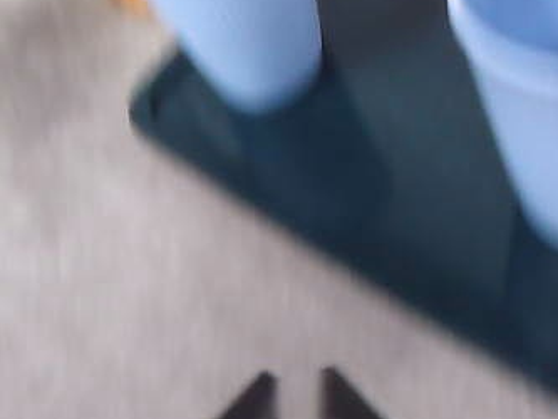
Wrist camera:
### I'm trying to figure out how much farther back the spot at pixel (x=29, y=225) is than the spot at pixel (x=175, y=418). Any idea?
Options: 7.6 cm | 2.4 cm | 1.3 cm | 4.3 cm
7.6 cm

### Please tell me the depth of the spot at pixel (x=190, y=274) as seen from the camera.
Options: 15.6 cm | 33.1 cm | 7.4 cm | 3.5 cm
33.1 cm

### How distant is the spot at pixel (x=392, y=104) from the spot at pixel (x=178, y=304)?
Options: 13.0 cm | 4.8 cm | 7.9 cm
13.0 cm

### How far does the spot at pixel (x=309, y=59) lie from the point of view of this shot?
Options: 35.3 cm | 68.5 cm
35.3 cm

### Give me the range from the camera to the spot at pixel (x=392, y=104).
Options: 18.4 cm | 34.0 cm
34.0 cm

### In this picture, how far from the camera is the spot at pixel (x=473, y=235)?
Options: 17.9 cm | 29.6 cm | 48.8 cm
29.6 cm

